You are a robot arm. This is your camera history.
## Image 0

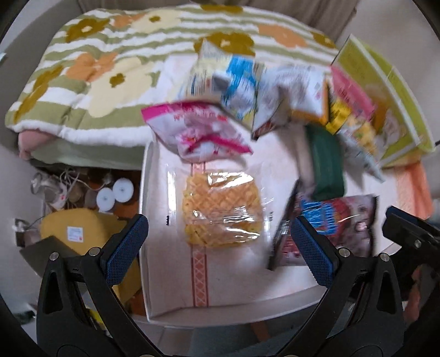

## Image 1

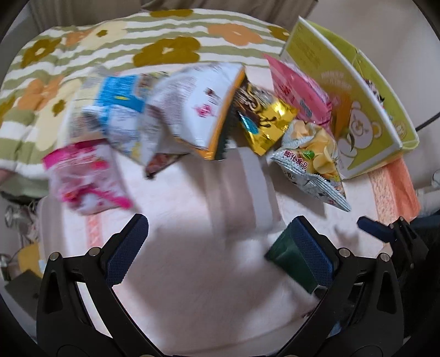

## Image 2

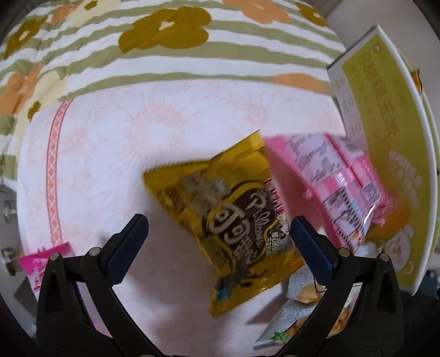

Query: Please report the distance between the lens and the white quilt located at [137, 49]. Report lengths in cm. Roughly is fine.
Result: 31 cm
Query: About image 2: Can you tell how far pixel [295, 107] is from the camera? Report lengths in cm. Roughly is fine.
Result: 16 cm
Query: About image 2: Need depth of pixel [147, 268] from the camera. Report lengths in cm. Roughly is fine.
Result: 11 cm
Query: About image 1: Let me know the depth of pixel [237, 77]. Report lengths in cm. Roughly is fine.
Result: 13 cm
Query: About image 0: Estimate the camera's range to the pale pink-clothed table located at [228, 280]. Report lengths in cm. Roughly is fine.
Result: 16 cm
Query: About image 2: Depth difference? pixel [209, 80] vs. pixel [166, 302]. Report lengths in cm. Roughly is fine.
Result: 4 cm
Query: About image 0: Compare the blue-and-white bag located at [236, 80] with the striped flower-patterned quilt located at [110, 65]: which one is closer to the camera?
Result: the blue-and-white bag
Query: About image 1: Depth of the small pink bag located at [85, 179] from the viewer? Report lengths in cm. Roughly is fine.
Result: 12 cm
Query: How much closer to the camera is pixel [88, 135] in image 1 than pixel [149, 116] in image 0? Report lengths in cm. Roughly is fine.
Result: 6 cm
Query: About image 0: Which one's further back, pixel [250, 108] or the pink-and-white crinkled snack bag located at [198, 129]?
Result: pixel [250, 108]
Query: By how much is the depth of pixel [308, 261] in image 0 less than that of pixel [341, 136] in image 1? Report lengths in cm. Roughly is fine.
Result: 13 cm
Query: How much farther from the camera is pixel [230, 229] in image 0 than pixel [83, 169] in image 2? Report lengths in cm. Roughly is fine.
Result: 5 cm
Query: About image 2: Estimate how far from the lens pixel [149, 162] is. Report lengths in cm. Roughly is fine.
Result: 13 cm
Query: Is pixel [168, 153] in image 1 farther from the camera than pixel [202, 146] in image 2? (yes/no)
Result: yes
